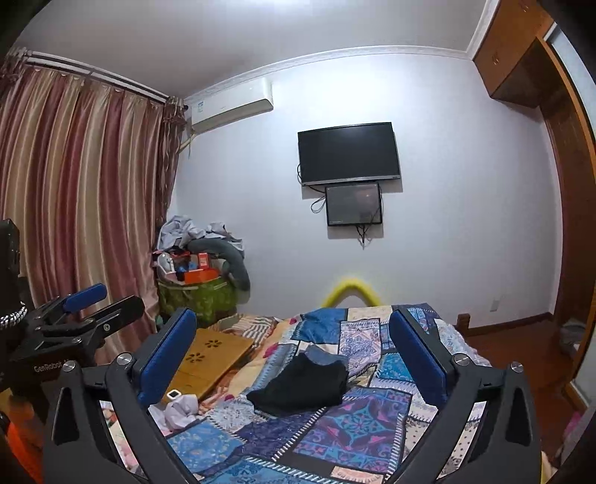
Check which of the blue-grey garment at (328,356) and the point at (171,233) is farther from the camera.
point at (171,233)
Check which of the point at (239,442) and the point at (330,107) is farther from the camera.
point at (330,107)
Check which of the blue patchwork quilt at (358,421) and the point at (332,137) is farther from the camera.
point at (332,137)
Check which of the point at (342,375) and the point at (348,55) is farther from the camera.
point at (348,55)
